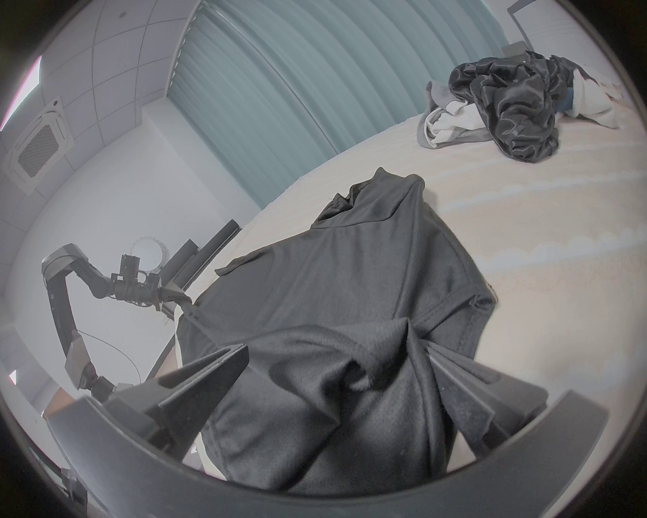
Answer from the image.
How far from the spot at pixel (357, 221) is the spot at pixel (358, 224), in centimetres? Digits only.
0.5

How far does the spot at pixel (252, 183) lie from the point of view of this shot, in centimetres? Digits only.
220.3

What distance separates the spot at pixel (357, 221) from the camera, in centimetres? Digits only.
21.8

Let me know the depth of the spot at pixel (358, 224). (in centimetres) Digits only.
21.5

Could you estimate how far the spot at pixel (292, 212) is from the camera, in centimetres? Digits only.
52.7

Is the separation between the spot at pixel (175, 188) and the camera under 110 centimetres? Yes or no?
No

